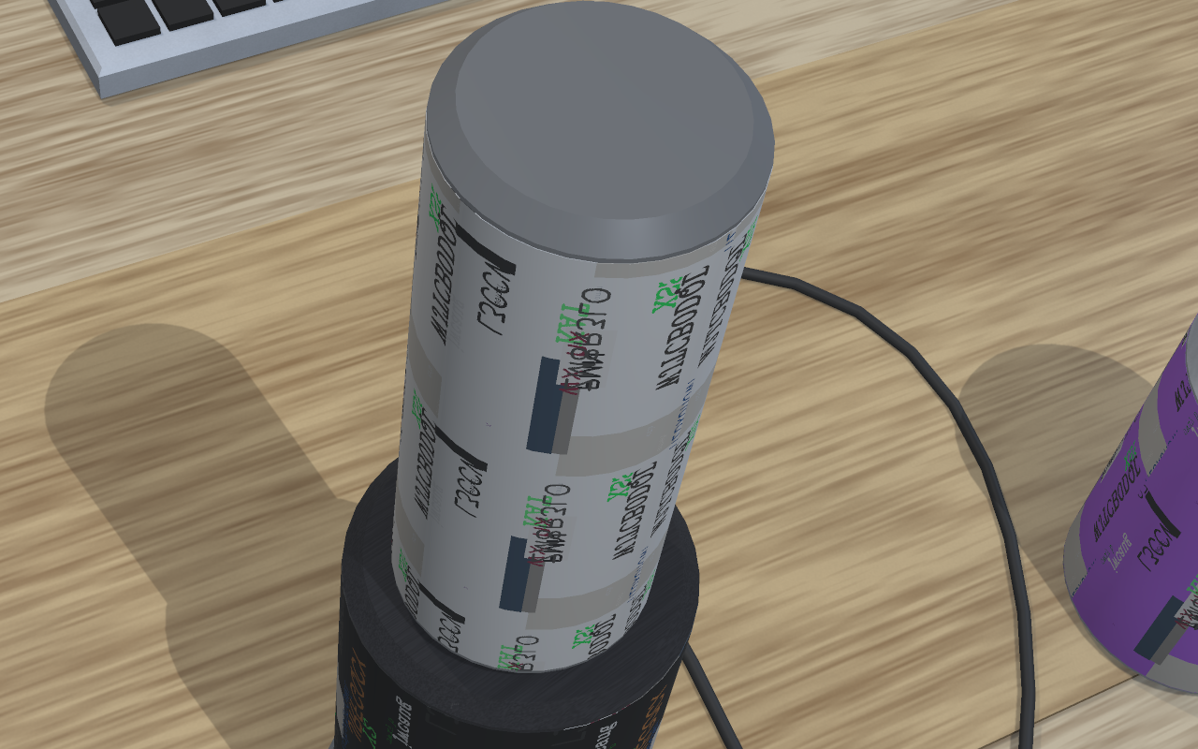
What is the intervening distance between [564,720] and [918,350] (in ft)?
0.934

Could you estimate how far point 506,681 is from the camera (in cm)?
38.4

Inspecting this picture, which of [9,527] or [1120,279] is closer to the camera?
[9,527]

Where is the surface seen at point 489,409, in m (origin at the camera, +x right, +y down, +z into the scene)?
(-0.018, 0.006, 0.316)

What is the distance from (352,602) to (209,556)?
0.175 m

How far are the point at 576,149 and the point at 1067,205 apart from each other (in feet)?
1.411

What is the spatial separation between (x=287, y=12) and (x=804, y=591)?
0.270 m

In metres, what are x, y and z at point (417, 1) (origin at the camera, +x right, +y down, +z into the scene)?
(-0.064, -0.132, 0.697)

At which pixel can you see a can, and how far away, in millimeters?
[565, 320], 293 millimeters

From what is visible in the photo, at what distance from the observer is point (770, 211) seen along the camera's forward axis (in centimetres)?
66.4

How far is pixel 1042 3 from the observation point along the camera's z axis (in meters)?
0.745

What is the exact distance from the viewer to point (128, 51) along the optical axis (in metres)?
0.654

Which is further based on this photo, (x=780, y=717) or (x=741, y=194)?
(x=780, y=717)

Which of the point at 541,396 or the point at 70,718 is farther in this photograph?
the point at 70,718

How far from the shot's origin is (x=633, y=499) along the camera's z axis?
1.112ft

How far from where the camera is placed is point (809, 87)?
702 mm

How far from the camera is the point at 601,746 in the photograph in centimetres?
39.9

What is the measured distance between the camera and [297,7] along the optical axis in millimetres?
676
